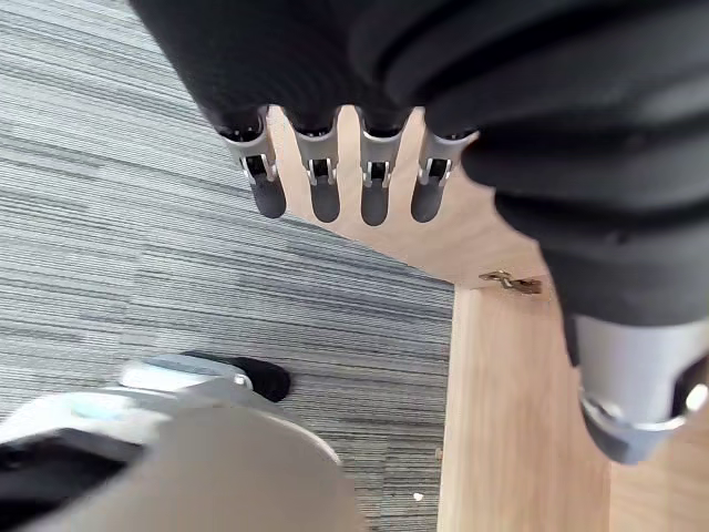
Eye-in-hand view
Prompt: Compute the depth of the spot at pixel (x=670, y=65) in camera coordinates. Report lengths in cm.
Response: 3.4 cm

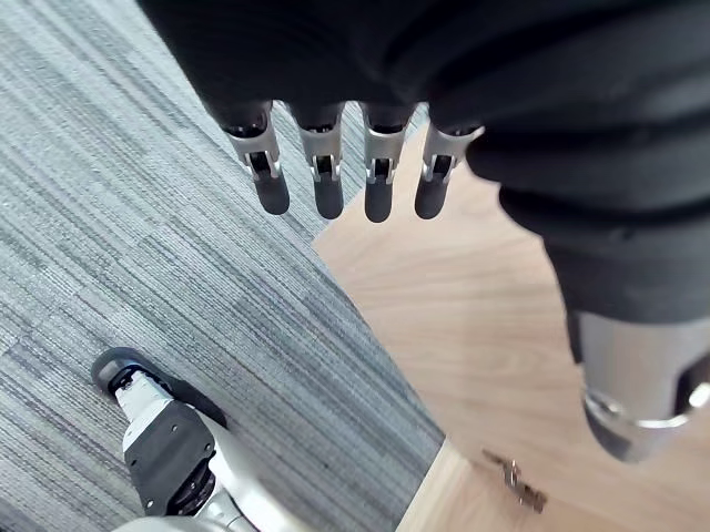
Prompt: Compute the depth of the spot at pixel (x=19, y=338) in camera coordinates. Report lengths in cm.
Response: 40.2 cm

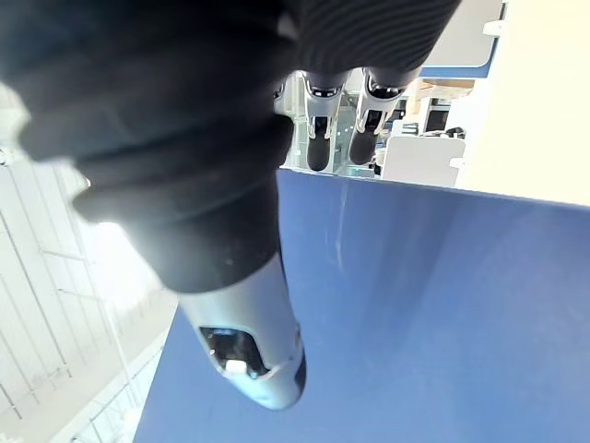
Prompt: Compute the depth of the spot at pixel (x=385, y=380) in camera coordinates. Report lengths in cm.
Response: 14.9 cm

